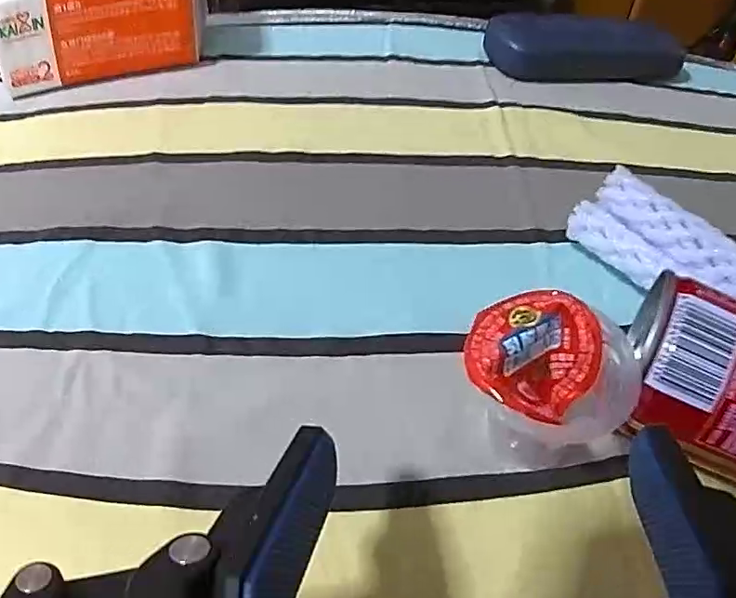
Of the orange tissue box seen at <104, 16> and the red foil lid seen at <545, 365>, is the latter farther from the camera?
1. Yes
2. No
2. No
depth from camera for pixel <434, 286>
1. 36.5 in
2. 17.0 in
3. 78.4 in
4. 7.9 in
4. 7.9 in
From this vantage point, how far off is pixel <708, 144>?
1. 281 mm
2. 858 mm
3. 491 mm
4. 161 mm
1. 281 mm
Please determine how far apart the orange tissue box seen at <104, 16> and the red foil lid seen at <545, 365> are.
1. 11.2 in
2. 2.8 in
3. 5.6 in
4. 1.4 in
1. 11.2 in
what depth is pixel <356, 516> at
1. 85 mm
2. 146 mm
2. 146 mm
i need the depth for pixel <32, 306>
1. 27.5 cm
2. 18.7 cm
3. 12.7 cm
2. 18.7 cm
